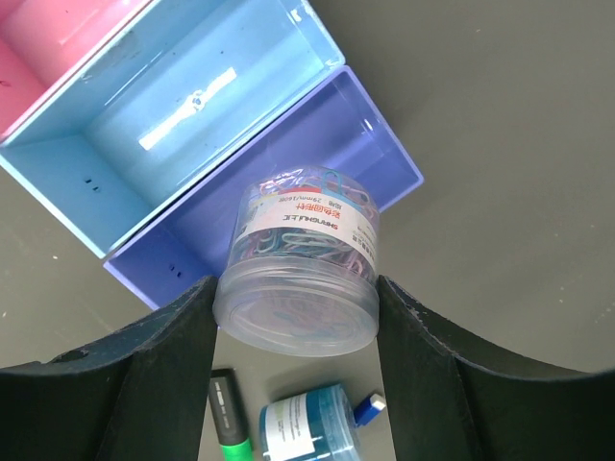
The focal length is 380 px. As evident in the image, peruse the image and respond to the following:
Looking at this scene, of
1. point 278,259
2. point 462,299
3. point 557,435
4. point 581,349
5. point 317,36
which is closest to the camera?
point 557,435

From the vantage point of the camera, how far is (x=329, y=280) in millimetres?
118

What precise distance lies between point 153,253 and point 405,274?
189 millimetres

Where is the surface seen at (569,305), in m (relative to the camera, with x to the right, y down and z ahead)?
(0.224, 0.062, 0.318)

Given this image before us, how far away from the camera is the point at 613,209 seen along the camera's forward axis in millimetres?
288

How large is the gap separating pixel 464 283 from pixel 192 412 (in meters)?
0.257

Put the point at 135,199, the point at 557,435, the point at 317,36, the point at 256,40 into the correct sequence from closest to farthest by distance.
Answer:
the point at 557,435
the point at 317,36
the point at 256,40
the point at 135,199

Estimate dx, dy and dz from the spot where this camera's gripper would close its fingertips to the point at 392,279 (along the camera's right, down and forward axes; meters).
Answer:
(0.072, 0.016, 0.154)

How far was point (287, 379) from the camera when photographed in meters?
0.336

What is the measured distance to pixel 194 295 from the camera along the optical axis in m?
0.118

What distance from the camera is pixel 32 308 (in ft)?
0.993

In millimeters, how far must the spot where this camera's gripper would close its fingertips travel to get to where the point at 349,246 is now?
31

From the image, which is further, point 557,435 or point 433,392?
point 433,392

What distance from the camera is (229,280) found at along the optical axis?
0.410 ft

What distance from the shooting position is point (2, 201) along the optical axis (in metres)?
0.270

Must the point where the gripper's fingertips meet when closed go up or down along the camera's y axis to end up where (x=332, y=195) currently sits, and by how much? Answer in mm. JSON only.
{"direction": "up", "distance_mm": 34}

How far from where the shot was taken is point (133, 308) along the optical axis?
12.01 inches

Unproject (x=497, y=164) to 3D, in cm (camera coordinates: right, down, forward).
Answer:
(13.8, -5.0, 27.2)

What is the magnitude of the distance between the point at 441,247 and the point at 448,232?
13mm

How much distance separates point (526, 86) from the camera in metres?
0.254

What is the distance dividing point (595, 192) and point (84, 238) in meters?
0.350

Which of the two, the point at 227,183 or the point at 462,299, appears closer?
the point at 227,183

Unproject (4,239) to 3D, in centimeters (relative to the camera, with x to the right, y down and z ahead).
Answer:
(-22.9, 0.4, 28.1)

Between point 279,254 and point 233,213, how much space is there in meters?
0.162

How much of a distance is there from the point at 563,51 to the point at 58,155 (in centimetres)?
32.7

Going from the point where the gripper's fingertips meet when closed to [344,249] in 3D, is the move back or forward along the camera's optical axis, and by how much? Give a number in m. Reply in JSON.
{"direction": "back", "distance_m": 0.022}

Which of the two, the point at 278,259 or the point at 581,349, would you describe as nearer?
the point at 278,259
